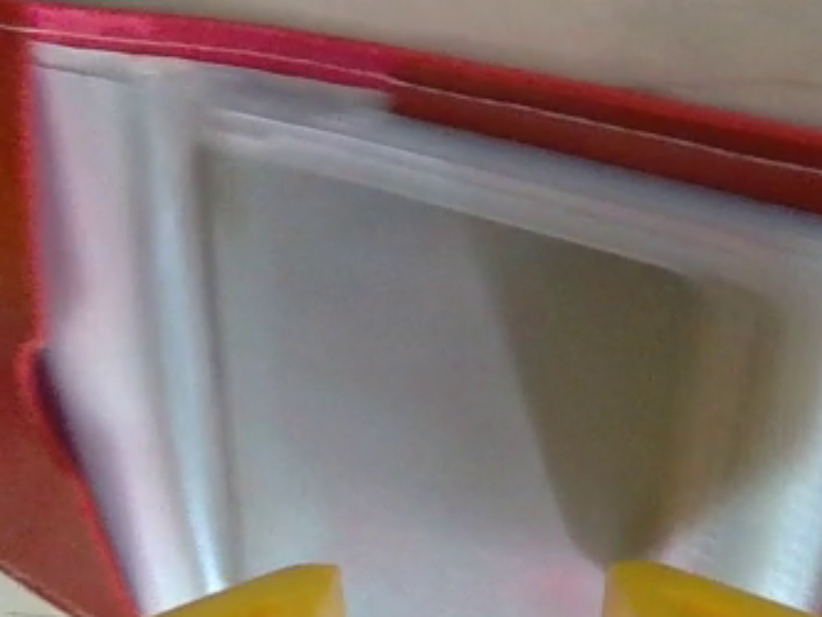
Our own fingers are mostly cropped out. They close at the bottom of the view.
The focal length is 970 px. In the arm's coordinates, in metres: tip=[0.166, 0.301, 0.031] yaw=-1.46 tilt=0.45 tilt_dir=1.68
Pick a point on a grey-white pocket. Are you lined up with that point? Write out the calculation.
Grey-white pocket: pixel (492, 368)
Where the gripper would land: (512, 544)
Offset right in the picture ≈ -0.003 m
Offset up in the picture ≈ 0.021 m
Picture right, in the arm's axes = (cos(yaw), sin(yaw)) = (cos(-1.46), sin(-1.46)) = (0.111, -0.994)
Picture up, in the arm's axes = (-sin(yaw), cos(yaw)) = (0.994, 0.111)
Move = offset right · picture right + offset up · picture up = -0.003 · (0.111, -0.994) + 0.021 · (0.994, 0.111) = (0.021, 0.005) m
Goal = tip + move = (0.166, 0.301) + (0.021, 0.005) = (0.187, 0.306) m
Length of the move = √(0.021² + 0.005²) = 0.022 m
Lined up (within 0.02 m)? 0.022 ≥ 0.02, so no
